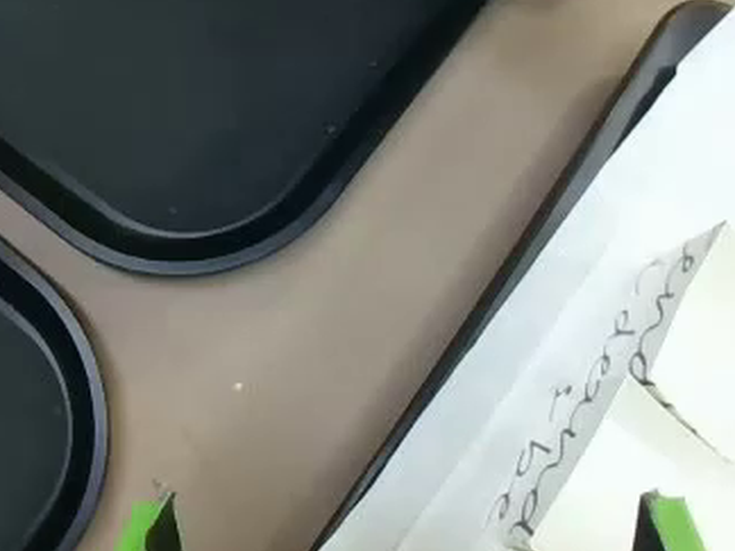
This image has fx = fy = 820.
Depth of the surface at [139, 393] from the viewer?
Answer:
9.6 in
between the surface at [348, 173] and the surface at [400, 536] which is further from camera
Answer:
the surface at [348, 173]
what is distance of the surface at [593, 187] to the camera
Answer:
9.9 in
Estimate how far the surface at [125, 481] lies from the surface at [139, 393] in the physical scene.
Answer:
1.1 in
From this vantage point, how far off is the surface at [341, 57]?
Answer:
10.4 in
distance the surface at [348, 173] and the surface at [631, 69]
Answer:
4.1 in
